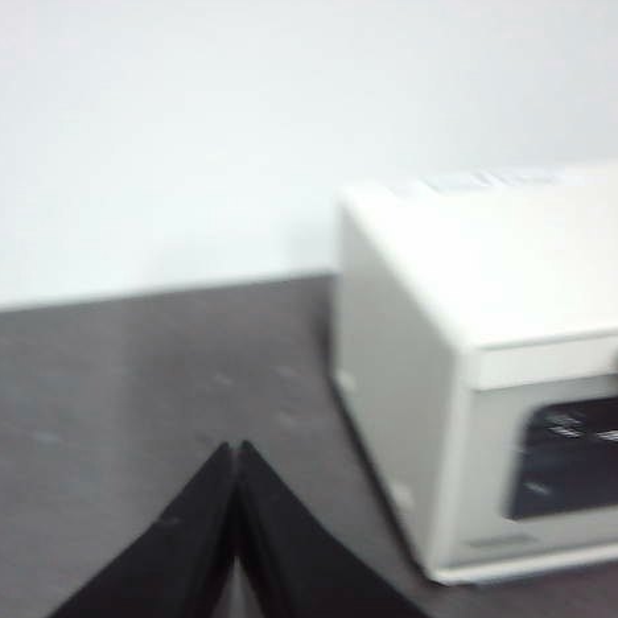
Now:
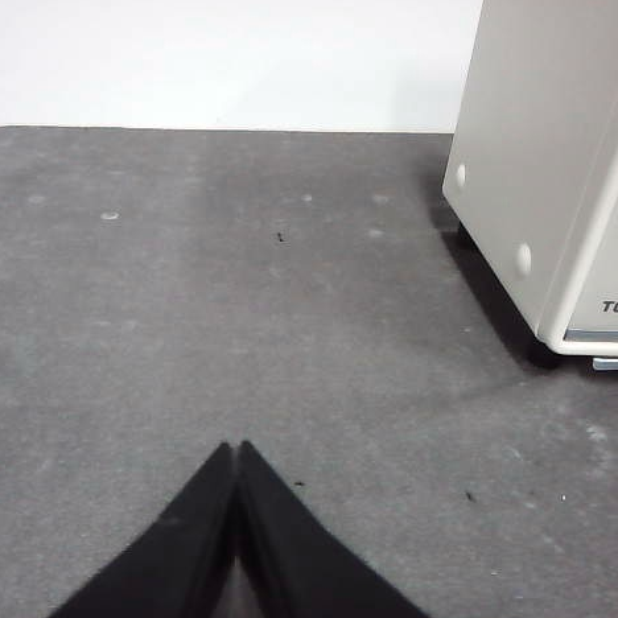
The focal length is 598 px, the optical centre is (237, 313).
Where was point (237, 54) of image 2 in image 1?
[143, 235]
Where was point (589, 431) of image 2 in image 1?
out of view
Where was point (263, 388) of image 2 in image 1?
out of view
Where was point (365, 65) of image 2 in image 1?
[258, 229]
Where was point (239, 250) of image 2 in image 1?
[171, 464]
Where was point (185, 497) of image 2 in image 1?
on the gripper
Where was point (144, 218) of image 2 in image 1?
[81, 434]
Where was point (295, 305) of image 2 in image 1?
hidden
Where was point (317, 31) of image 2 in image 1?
[212, 208]
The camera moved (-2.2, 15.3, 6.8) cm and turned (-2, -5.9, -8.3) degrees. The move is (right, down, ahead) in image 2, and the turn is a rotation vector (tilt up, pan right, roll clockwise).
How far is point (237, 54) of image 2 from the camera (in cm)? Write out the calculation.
Same point in image 1: (143, 235)
Lens distortion: small
With the camera's turn undone = (143, 235) rotated by (2, 5.9, 8.3) degrees = (218, 206)
Disparity in y = 206 − 54 = 152 px
Pixels from centre = 206 − 313 = -107 px
Depth = (focal length × move down − pixels from centre × move ahead) / disparity = (598 × 15.3 − (-107) × 6.8) / 152 = (9149.4 − (-727.6)) / 152 = 9877 / 152 = 65.0 cm
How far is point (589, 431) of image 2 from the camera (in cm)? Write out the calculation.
Same point in image 1: out of view, so can't triangulate
Estimated depth ≈ 29.7 cm
